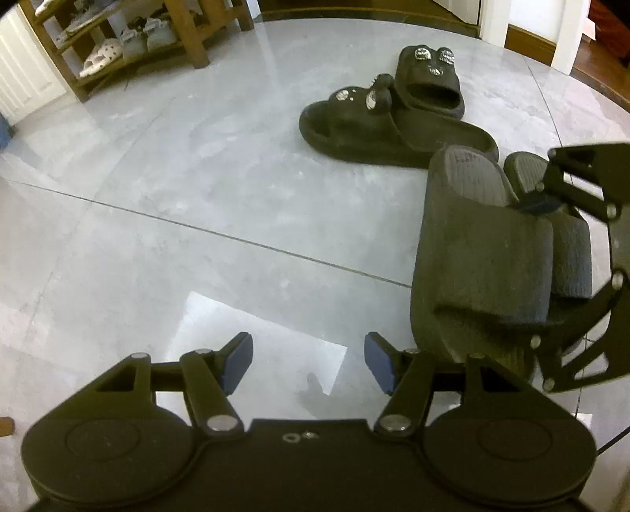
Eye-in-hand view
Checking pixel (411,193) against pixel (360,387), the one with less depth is pixel (360,387).
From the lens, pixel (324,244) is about 31.2 centimeters away.
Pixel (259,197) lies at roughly 35.4 centimeters from the camera.
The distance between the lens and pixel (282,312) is 28.8 centimeters.
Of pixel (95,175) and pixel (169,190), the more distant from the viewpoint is pixel (95,175).
